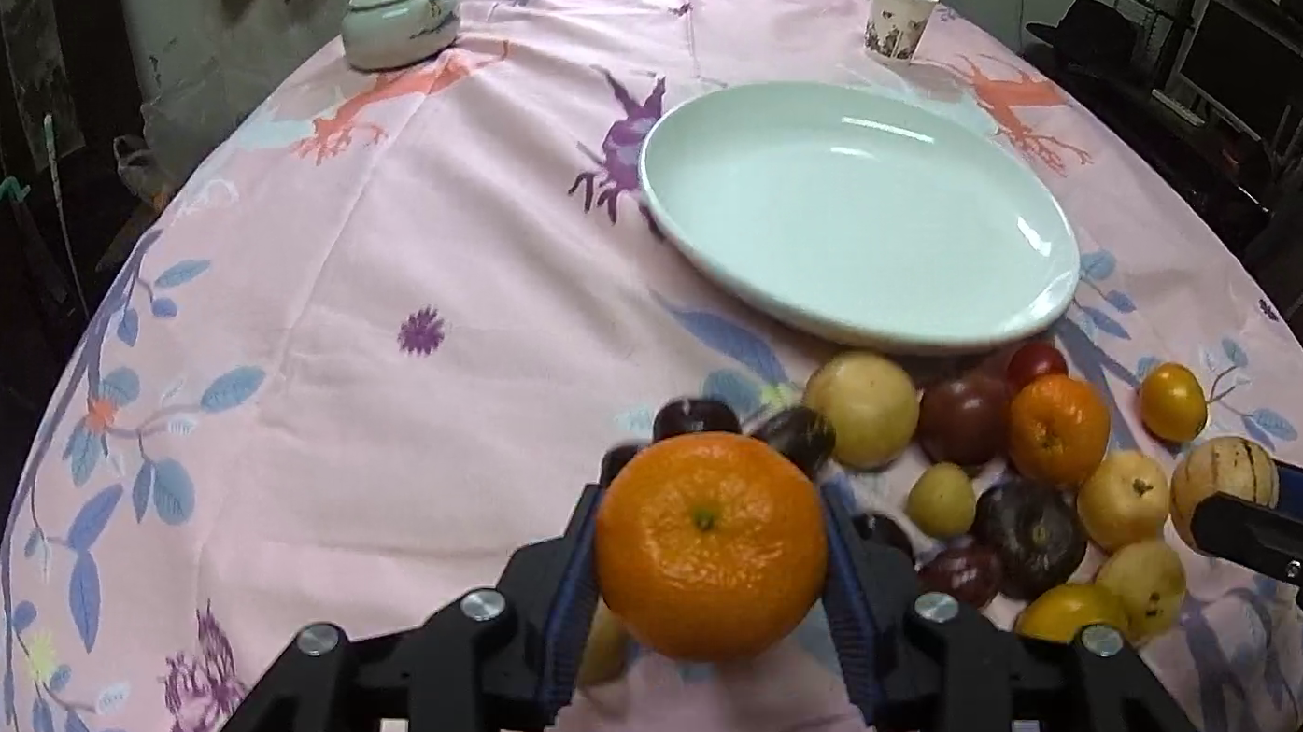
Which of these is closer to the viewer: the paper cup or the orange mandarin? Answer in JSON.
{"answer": "orange mandarin"}
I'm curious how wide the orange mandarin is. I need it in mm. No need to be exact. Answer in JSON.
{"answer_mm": 40}
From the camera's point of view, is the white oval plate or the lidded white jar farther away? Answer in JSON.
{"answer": "lidded white jar"}
